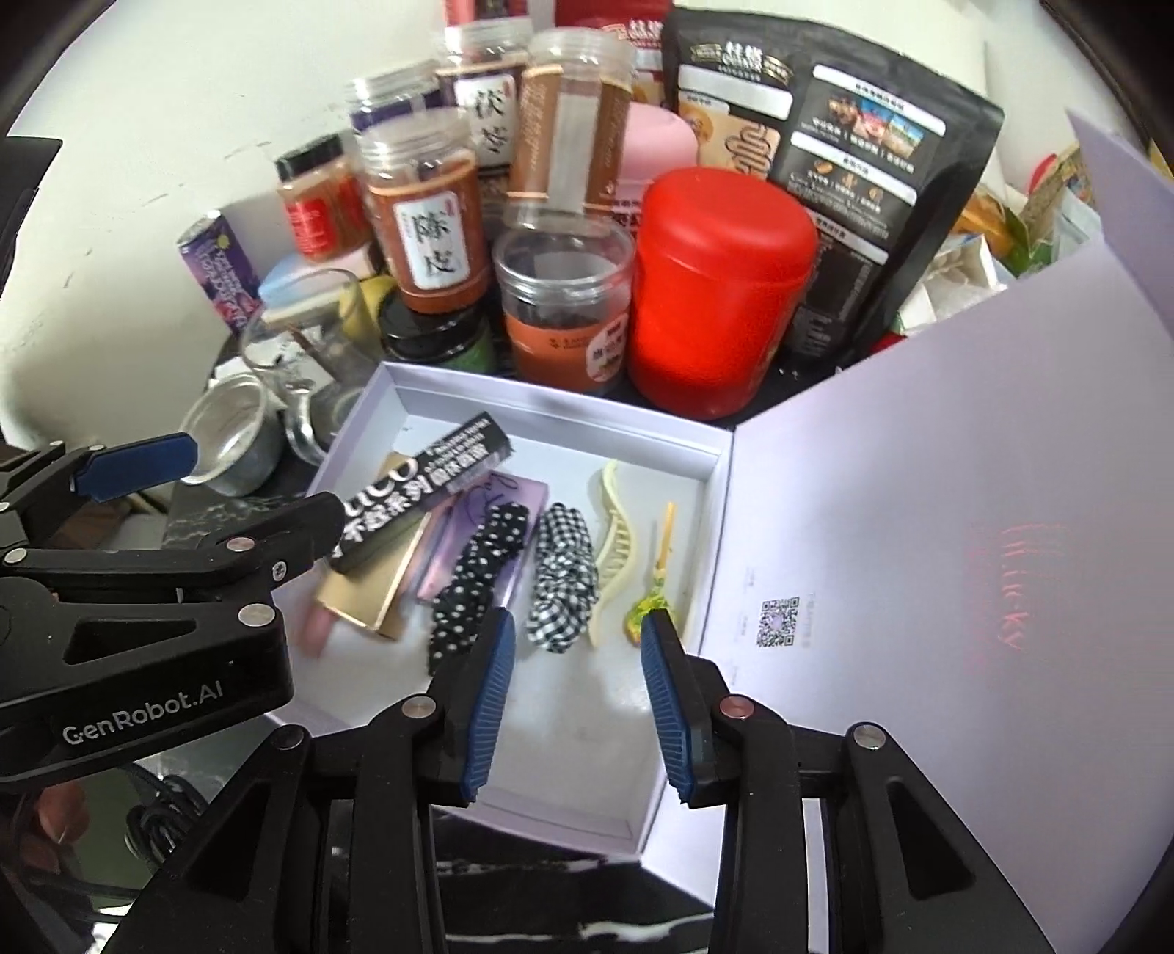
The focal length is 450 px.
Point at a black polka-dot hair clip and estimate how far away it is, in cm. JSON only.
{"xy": [458, 607], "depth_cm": 21.5}
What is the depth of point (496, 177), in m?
0.22
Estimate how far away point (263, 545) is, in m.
0.09
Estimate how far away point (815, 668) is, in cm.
12.9
